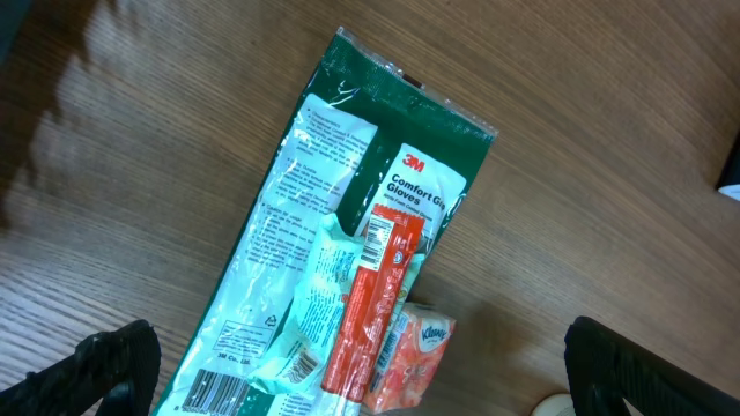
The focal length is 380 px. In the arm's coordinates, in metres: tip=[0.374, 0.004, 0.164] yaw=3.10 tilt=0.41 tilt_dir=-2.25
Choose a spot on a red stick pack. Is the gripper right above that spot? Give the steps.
Red stick pack: pixel (394, 227)
Where the gripper would land: (308, 230)
Error right in the image ≈ 0.049 m
Error up in the image ≈ 0.006 m
Image right, in the arm's axes = (cos(yaw), sin(yaw)) = (cos(3.10), sin(3.10)) = (-0.999, 0.042)
Image up, in the arm's axes = (-sin(yaw), cos(yaw)) = (-0.042, -0.999)
Move = error right * image right + error up * image up = 0.049 * (-0.999, 0.042) + 0.006 * (-0.042, -0.999) = (-0.049, -0.004) m
New position = tip + move = (0.374, 0.004) + (-0.049, -0.004) = (0.325, 0.000) m
Length of the move = sqrt((-0.049)^2 + (-0.004)^2) = 0.049 m
Lined up (within 0.02 m)? 0.049 >= 0.02, so no
